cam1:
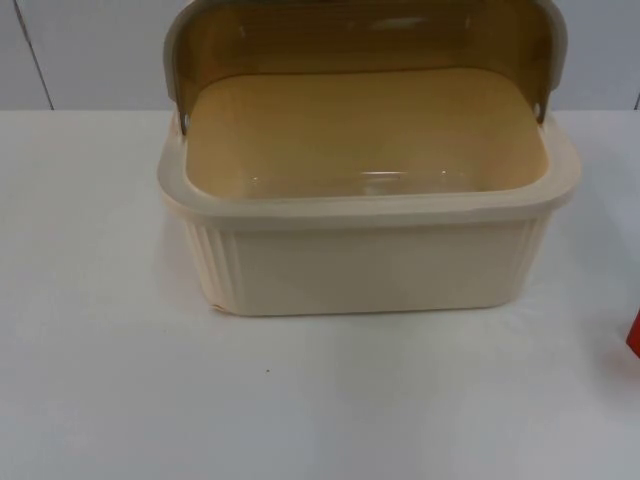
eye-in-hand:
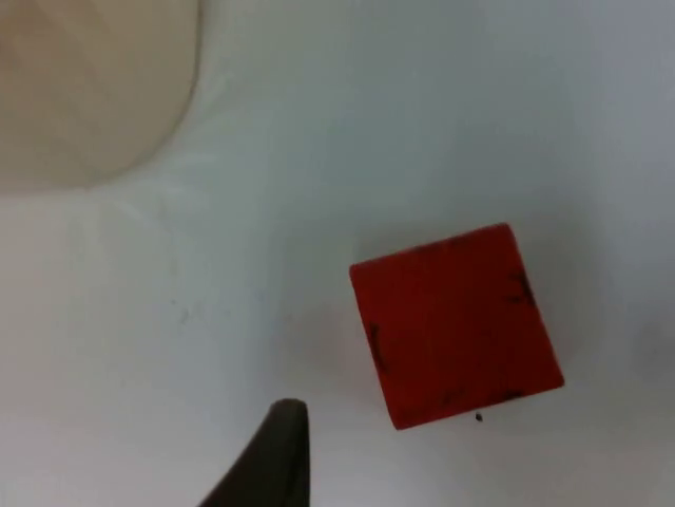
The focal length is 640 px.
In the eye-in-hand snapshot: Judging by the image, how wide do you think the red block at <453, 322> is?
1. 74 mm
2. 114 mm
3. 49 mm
3
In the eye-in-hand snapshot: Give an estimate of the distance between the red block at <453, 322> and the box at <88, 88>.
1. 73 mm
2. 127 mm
2
